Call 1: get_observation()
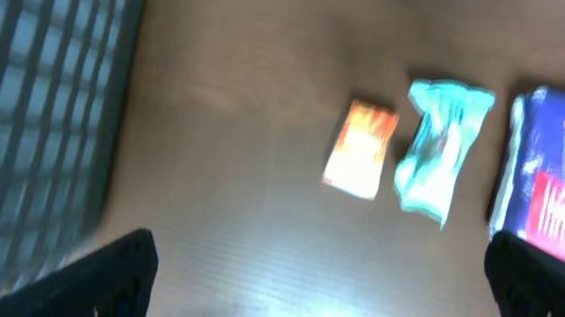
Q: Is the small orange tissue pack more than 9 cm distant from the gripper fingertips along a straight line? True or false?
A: True
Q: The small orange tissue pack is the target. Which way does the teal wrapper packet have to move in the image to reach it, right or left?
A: left
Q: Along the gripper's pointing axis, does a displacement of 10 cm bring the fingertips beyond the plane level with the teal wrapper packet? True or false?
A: False
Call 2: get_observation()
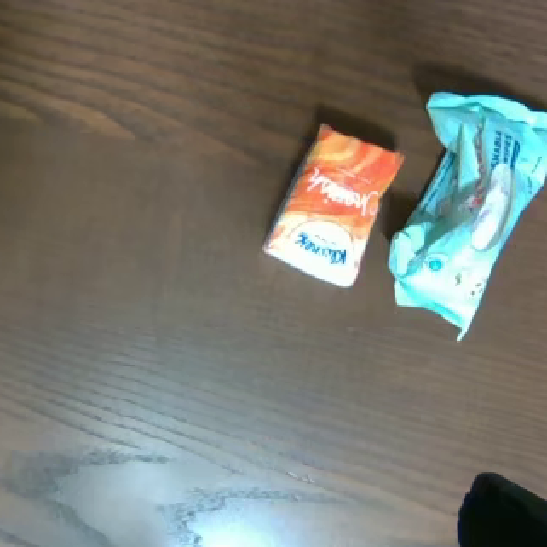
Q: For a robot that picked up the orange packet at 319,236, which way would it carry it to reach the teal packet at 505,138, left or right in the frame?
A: right
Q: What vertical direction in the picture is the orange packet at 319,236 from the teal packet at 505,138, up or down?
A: down
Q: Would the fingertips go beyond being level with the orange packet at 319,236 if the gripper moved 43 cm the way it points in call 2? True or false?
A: True
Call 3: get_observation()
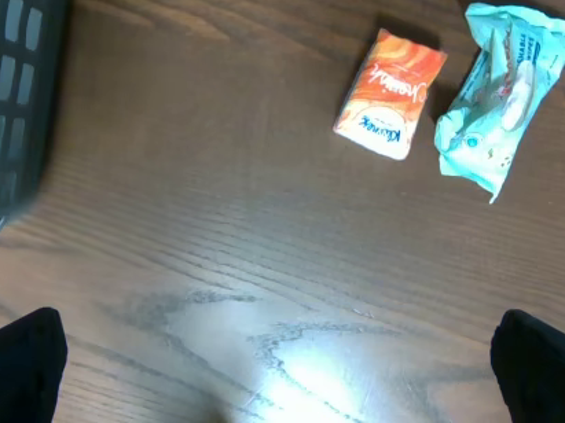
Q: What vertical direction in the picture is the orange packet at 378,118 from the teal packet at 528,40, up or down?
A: down
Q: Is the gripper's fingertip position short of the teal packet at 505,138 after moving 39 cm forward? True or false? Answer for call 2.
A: False
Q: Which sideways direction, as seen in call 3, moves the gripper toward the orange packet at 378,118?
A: right
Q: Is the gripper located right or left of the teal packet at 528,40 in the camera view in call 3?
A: left
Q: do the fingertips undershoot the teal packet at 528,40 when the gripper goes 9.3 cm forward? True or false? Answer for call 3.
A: True
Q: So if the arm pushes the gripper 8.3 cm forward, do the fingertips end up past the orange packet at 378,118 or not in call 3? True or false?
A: False
